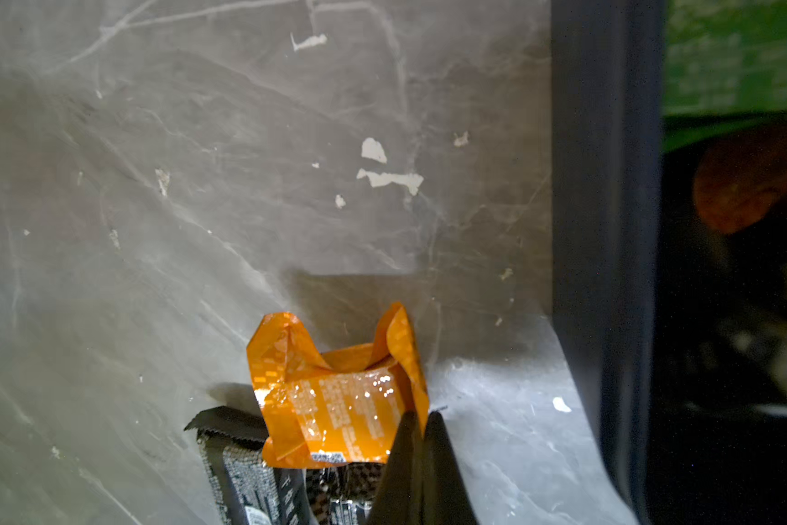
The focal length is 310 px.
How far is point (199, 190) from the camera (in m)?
0.129
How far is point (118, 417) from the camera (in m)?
0.180
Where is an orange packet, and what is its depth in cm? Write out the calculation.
Position in the image: (335, 400)
Endpoints: (255, 394), (424, 380)
Span in the image = √((424 − 255)² + (394 − 380)²) = 170 px
Real span ≈ 6.1 cm
Distance = focal length × real span / span in the image = 310 × 6.1 / 170 = 11.1 cm
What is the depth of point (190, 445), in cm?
17.1
